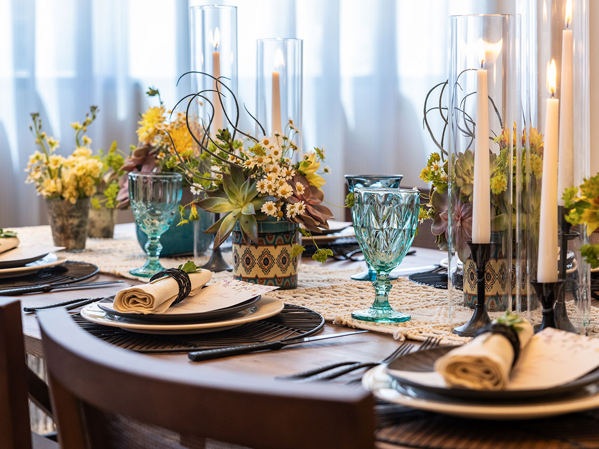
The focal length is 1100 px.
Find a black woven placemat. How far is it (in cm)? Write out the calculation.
Location: (212, 340)
Edge pixels: (74, 321), (322, 326)
Apparent size = sqrt((322 - 74)^2 + (326 - 321)^2) = 248 px
Actual size: about 33.9 cm
Depth = focal length * actual size / apparent size = 1100 * 33.9 / 248 = 150.4 cm
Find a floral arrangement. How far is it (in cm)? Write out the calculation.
Location: (252, 180)
Edge pixels: (162, 152), (331, 213)
Apparent size = sqrt((331 - 162)^2 + (213 - 152)^2) = 180 px
Actual size: about 30.6 cm
Depth = focal length * actual size / apparent size = 1100 * 30.6 / 180 = 187.0 cm
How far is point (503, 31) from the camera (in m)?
1.534
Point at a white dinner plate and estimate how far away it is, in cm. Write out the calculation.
Location: (181, 329)
Edge pixels: (84, 318), (283, 307)
Apparent size = sqrt((283 - 84)^2 + (318 - 307)^2) = 199 px
Actual size: about 27.2 cm
Depth = focal length * actual size / apparent size = 1100 * 27.2 / 199 = 150.4 cm
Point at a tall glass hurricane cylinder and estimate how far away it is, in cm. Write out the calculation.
Location: (481, 157)
Edge pixels: (467, 317), (484, 17)
Apparent size = sqrt((484 - 467)^2 + (317 - 17)^2) = 300 px
Actual size: about 42.3 cm
Depth = focal length * actual size / apparent size = 1100 * 42.3 / 300 = 155.1 cm
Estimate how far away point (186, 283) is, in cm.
157.0
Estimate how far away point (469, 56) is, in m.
1.547
